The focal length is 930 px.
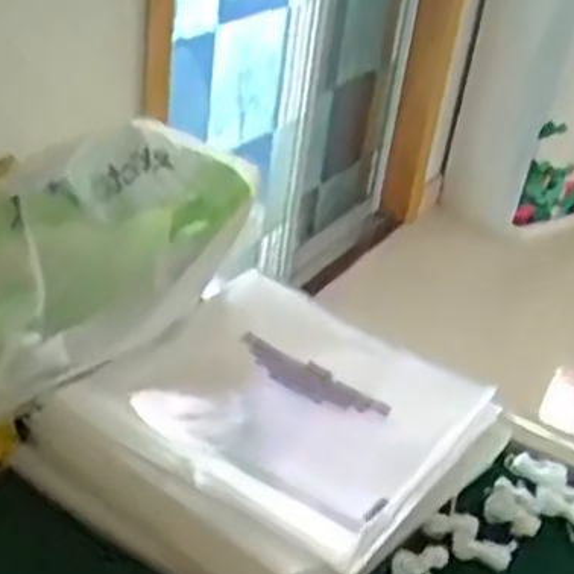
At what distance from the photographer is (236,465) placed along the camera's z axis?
52.8 cm

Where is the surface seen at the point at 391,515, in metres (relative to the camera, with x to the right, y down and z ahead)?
(0.058, 0.128, 0.517)

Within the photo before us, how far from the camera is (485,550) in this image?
21.41 inches

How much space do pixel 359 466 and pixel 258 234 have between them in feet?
6.405

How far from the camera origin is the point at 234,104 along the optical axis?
196.3 cm

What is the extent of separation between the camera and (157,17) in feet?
4.881

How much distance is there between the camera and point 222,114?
1945 mm

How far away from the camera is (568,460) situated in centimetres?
62.6

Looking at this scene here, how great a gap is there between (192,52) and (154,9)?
7.79 inches

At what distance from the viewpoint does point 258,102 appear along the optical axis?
2.053 metres

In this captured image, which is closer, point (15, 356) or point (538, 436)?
point (15, 356)

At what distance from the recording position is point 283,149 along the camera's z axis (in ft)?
7.288

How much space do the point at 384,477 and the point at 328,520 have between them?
0.055 m

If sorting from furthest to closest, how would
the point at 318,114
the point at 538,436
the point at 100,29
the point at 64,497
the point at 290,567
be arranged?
the point at 318,114 → the point at 100,29 → the point at 538,436 → the point at 64,497 → the point at 290,567

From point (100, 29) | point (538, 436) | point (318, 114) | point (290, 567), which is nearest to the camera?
point (290, 567)

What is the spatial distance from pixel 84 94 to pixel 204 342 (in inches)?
37.70

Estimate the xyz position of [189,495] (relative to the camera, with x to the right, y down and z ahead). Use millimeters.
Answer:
(-54, 114, 504)

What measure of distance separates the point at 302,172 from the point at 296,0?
18.06 inches

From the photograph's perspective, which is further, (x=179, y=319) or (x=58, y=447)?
(x=179, y=319)

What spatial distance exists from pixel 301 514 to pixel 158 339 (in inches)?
7.72

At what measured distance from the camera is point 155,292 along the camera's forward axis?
667 millimetres

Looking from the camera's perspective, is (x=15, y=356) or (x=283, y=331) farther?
(x=283, y=331)

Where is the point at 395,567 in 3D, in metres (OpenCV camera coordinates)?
(0.062, 0.160, 0.526)
